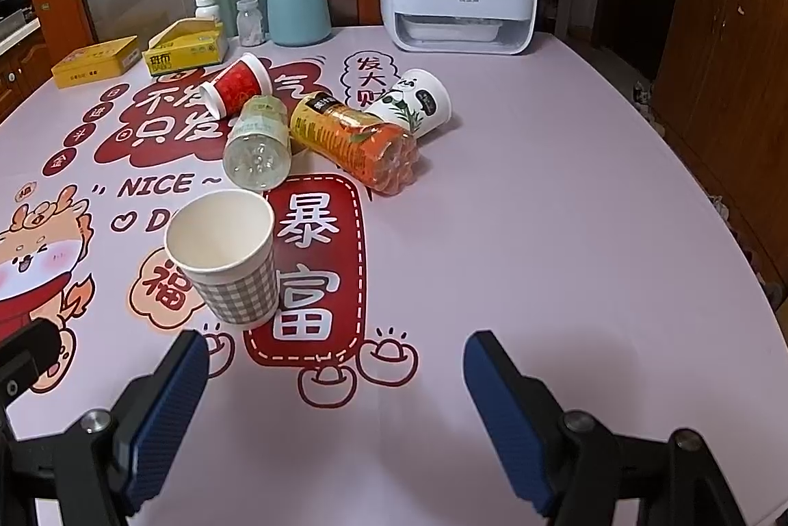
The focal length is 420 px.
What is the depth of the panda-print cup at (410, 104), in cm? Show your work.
Physical size ≈ 6.3 cm
Opposite edges: (392, 85), (434, 128)
Size in pixels = √((434 − 392)² + (128 − 85)²) = 60 px
Distance from the camera = focal length × physical size / size in pixels = 420 × 6.3 / 60 = 44.1 cm
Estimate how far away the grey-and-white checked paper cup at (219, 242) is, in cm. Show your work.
Physical size ≈ 9.1 cm
Opposite edges: (217, 191), (224, 321)
Size in pixels = √((224 − 217)² + (321 − 191)²) = 130 px
Distance from the camera = focal length × physical size / size in pixels = 420 × 9.1 / 130 = 29.4 cm
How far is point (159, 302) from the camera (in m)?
0.323
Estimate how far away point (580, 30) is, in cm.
263.6
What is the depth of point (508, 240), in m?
0.349
